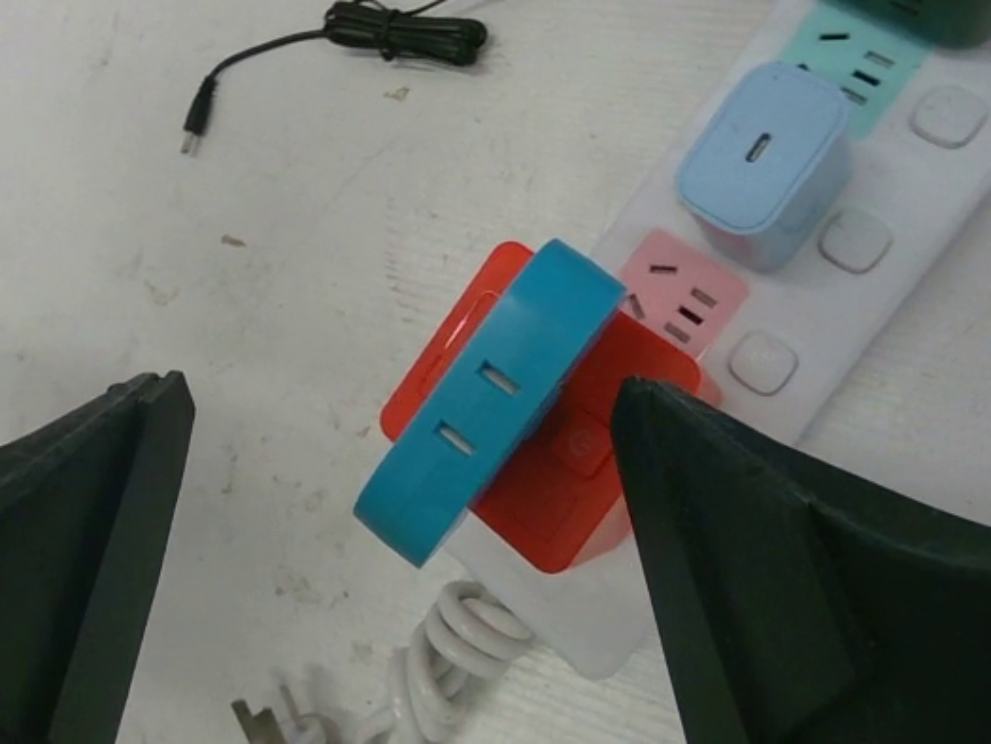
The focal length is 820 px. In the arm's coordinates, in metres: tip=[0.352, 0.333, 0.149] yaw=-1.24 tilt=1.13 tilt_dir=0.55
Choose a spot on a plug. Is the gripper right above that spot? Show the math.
Plug: at (763, 176)
Spot straight below the gripper: (421, 394)
Gap right in the image ≈ 0.064 m
Gap up in the image ≈ 0.054 m
Image right, in the arm's axes = (cos(yaw), sin(yaw)) = (cos(-1.24), sin(-1.24)) = (0.325, -0.946)
Image up, in the arm's axes = (-sin(yaw), cos(yaw)) = (0.946, 0.325)
Move = gap right · image right + gap up · image up = 0.064 · (0.325, -0.946) + 0.054 · (0.946, 0.325) = (0.072, -0.043) m
Target = tip + move = (0.352, 0.333) + (0.072, -0.043) = (0.424, 0.290) m
Length of the move = √(0.072² + (-0.043)²) = 0.084 m
Lined up (within 0.02 m)? 0.084 ≥ 0.02, so no
